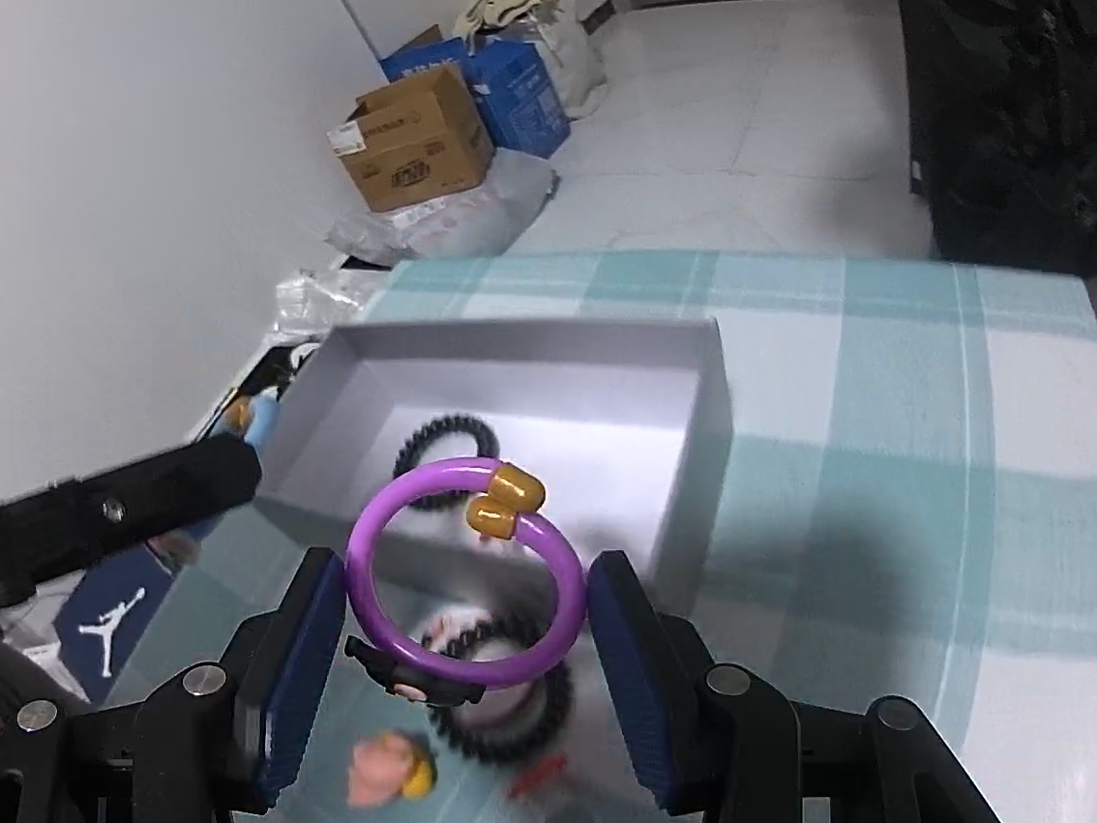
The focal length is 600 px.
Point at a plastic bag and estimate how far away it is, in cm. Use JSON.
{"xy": [483, 220], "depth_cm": 109.9}
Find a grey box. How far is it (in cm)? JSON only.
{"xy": [617, 416], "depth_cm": 24.8}
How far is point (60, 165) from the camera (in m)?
0.771
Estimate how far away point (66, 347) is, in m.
0.858
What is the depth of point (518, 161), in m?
1.192
